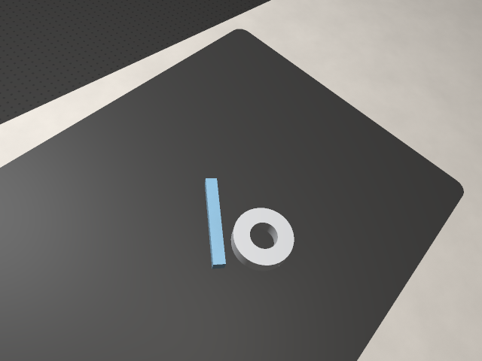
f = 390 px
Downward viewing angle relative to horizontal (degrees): 57
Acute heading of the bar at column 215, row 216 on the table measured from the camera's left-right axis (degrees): 83
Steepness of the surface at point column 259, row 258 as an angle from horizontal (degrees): 0
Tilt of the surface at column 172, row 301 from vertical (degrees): 90
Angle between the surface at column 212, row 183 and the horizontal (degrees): 0
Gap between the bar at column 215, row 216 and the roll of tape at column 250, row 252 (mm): 11
